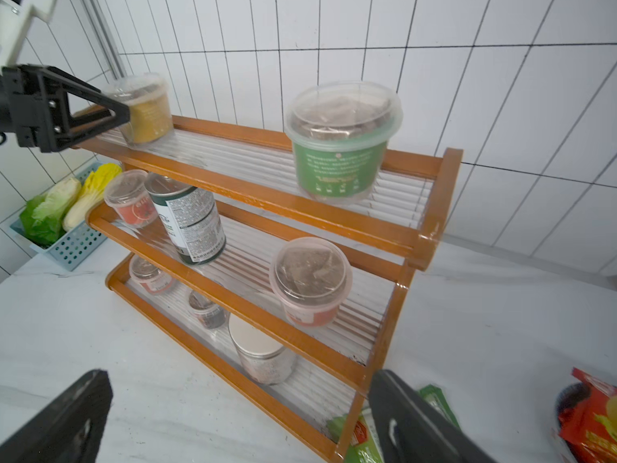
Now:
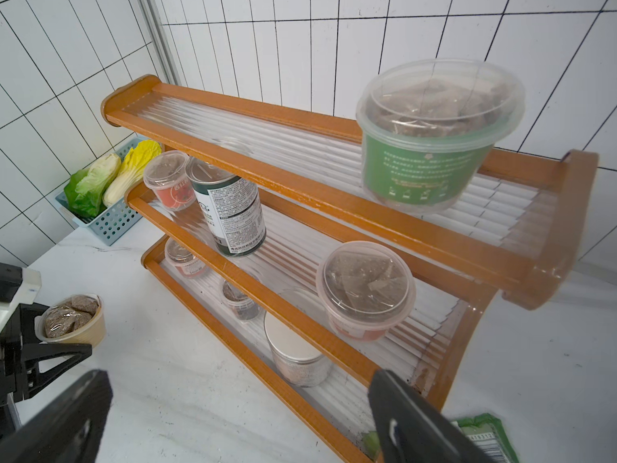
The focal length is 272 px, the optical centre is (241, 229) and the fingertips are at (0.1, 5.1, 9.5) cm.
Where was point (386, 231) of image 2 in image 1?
[316, 221]
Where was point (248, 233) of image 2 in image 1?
[208, 241]
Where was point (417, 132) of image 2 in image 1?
[327, 136]
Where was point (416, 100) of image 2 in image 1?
[327, 112]
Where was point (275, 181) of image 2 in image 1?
[225, 187]
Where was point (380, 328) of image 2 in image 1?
[326, 310]
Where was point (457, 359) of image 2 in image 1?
[391, 330]
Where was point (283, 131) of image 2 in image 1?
[232, 145]
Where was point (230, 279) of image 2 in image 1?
[195, 287]
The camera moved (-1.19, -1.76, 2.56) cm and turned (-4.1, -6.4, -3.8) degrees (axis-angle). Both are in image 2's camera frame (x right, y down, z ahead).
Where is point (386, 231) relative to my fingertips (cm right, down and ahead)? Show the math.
Same point in image 1: (316, 221)
Lens distortion: small
Corrected for the turn = (316, 221) rotated by (4.1, 6.4, 3.8) degrees = (351, 207)
Disparity in x = 351 - 386 = -35 px
Pixels from centre = 351 - 241 = 110 px
Depth = (focal length * move right - pixels from centre * move ahead) / disparity = (272 * (-1.19) - 110 * 2.56) / (-35) = (-323.68 - 281.6) / (-35) = -605.28 / (-35) = 17.3 cm
Right of the camera = (x - centre x) * depth / focal length = (386 - 241) * 17.3 / 272 = 9.2 cm
Down from the camera = (y - centre y) * depth / focal length = (231 - 229) * 17.3 / 272 = 0.1 cm
Offset = (right, down, depth) - fingertips = (9.2, 0.1, 17.3) - (0.1, 5.1, 9.5) = (9.1, -5.0, 7.8) cm
Between the fingers? no
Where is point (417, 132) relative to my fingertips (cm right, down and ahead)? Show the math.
Same point in image 1: (327, 136)
Lens distortion: small
Corrected for the turn = (327, 136) rotated by (4.1, 6.4, 3.8) degrees = (372, 116)
Disparity in x = 372 - 417 = -45 px
Pixels from centre = 372 - 241 = 131 px
Depth = (focal length * move right - pixels from centre * move ahead) / disparity = (272 * (-1.19) - 131 * 2.56) / (-45) = (-323.68 - 335.36) / (-45) = -659.04 / (-45) = 14.6 cm
Right of the camera ~ 9.5 cm
Down from the camera ~ -4.9 cm
Offset = (right, down, depth) - fingertips = (9.5, -4.9, 14.6) - (0.1, 5.1, 9.5) = (9.4, -10.0, 5.1) cm
Between the fingers? no
